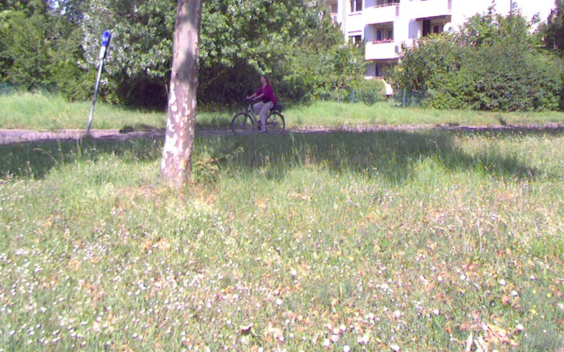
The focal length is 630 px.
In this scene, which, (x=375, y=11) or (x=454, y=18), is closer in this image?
(x=454, y=18)

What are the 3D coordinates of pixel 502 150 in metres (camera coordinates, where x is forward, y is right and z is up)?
(12.29, 4.20, 0.49)

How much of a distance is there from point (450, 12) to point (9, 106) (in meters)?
30.9

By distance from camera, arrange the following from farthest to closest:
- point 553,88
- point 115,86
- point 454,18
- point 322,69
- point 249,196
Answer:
1. point 454,18
2. point 553,88
3. point 322,69
4. point 115,86
5. point 249,196

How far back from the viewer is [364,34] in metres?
52.1

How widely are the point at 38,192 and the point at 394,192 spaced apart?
430 cm

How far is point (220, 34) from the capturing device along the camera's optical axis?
77.7ft

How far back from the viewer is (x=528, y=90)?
31.9 meters

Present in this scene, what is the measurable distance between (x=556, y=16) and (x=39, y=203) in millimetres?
37062

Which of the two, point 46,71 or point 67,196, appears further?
point 46,71

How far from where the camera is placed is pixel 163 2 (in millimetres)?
21935

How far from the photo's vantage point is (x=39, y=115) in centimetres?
1992

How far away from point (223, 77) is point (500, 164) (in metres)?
19.2

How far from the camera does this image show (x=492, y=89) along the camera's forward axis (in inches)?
1218

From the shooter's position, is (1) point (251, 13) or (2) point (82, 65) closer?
(1) point (251, 13)

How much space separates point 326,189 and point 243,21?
16.3m

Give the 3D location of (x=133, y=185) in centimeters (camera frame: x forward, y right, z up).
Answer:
(754, -177, -11)

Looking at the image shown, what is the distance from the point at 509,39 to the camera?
32.8 metres

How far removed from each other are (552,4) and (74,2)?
29471mm

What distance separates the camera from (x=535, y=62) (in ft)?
105

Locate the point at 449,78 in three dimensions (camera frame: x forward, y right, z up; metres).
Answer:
(30.62, 8.09, 4.55)

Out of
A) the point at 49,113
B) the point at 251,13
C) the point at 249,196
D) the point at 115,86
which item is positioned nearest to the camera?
the point at 249,196

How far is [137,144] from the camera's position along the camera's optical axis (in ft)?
40.5
